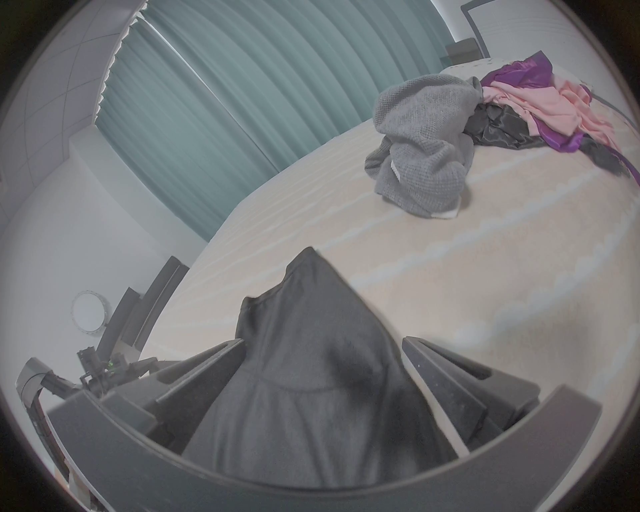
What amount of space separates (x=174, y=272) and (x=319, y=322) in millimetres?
2464

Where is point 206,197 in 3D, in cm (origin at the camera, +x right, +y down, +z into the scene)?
(-132.7, -67.9, 174.4)

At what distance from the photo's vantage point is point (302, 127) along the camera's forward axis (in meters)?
1.15

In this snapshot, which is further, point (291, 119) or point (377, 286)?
point (291, 119)

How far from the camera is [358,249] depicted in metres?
0.20

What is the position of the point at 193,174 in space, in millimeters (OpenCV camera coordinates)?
(-1372, -887, 1510)

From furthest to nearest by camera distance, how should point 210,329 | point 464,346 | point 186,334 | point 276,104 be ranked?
point 276,104 > point 186,334 > point 210,329 > point 464,346

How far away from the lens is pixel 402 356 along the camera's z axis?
101 mm

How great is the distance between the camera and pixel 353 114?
1.05 m

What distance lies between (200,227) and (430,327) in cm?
270.6

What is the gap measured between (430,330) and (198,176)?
219.0 cm

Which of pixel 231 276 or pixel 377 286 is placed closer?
pixel 377 286

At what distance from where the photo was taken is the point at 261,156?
4.470 ft

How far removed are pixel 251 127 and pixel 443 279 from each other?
1637 millimetres

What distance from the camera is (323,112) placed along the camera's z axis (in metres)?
1.05

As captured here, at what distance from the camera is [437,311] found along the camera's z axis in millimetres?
108

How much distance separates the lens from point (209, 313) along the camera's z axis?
12.46 inches

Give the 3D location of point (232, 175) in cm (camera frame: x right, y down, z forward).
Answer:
(-86.9, -80.6, 152.0)

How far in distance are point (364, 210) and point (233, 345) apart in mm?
221

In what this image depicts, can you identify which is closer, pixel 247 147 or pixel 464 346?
pixel 464 346

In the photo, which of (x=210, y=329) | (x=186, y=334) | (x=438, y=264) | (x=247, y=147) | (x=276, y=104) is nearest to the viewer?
(x=438, y=264)

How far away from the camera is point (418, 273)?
0.14m

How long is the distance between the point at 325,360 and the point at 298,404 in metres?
0.04
